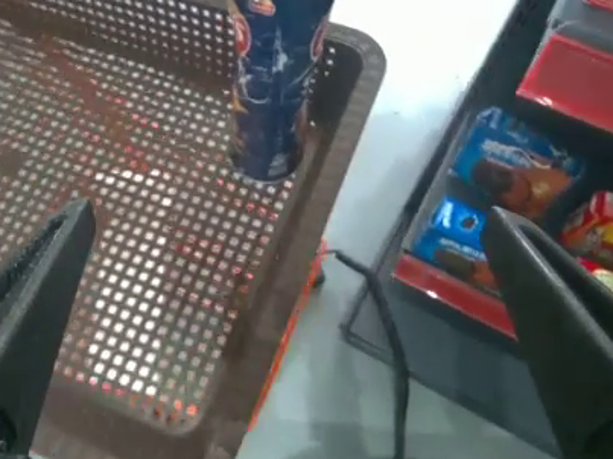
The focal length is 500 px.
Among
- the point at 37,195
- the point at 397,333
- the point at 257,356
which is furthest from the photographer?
the point at 397,333

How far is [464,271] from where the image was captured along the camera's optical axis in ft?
2.18

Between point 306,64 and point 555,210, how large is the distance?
54.0 centimetres

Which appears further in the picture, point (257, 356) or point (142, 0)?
point (142, 0)

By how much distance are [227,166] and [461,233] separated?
0.34 m

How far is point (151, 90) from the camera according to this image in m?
0.45

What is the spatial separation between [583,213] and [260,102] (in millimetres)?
544

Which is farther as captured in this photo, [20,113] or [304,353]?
[304,353]

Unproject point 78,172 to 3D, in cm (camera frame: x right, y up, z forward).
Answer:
(-19.6, 4.9, 41.4)

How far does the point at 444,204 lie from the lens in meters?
0.66

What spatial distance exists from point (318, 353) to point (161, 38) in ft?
2.46

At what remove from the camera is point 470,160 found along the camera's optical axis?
2.320ft

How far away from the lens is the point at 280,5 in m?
0.26

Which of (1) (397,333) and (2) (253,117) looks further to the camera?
(1) (397,333)

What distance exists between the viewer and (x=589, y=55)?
0.35 metres

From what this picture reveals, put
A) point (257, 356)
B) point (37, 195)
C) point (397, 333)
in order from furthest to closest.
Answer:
point (397, 333)
point (37, 195)
point (257, 356)

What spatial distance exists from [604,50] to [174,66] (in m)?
0.33

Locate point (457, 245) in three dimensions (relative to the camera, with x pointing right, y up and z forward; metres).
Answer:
(0.179, -0.021, 0.641)

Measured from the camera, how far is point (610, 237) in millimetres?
688

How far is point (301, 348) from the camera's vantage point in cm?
104.6

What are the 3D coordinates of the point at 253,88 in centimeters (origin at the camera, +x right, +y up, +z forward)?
(-3.4, 8.6, 31.2)

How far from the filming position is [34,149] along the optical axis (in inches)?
16.56

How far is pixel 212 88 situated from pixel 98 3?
0.12m
